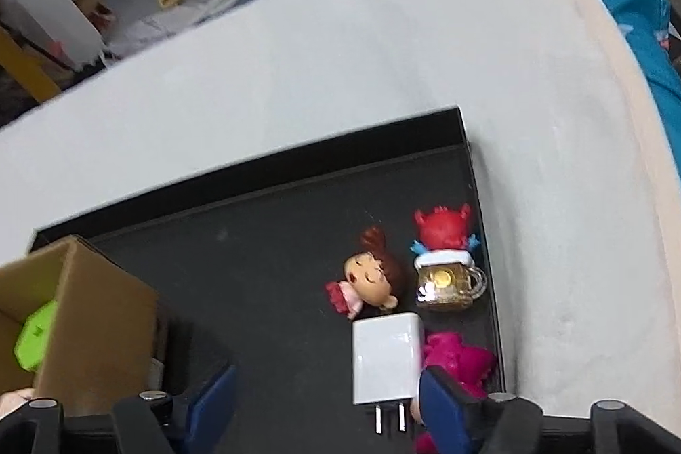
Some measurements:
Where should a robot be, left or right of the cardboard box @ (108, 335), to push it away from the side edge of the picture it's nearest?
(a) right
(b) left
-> b
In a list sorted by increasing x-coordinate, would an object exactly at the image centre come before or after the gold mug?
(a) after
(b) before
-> b
